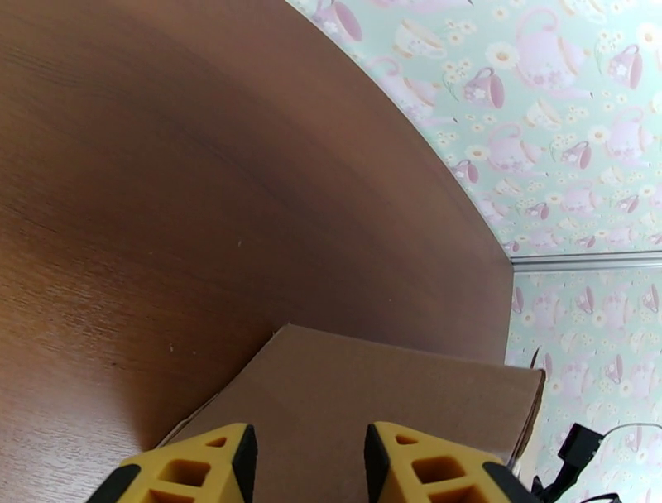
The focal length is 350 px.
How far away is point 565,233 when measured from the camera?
58.5cm

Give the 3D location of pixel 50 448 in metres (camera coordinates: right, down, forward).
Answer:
(-0.139, 0.099, 0.118)

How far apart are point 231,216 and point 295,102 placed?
0.360 ft

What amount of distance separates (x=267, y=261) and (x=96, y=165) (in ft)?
0.411

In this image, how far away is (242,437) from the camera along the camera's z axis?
0.258 ft

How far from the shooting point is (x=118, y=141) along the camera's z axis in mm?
158

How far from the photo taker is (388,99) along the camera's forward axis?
344 millimetres

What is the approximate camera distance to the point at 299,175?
0.823ft

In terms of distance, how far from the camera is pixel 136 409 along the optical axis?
0.523 ft

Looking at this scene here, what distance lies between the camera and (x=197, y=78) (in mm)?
190

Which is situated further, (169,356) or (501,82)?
(501,82)

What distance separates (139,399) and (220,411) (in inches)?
1.88

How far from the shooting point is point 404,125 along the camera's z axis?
1.198ft

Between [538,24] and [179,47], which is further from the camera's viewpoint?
[538,24]

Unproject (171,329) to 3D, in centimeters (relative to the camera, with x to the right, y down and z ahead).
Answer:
(-7.9, 3.8, 18.0)

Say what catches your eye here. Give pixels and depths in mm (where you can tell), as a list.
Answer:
- express box [389,389]
- brown table [149,165]: 172 mm

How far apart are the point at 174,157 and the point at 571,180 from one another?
0.556 meters

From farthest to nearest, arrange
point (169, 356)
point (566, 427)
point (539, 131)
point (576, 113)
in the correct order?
point (566, 427) → point (539, 131) → point (576, 113) → point (169, 356)
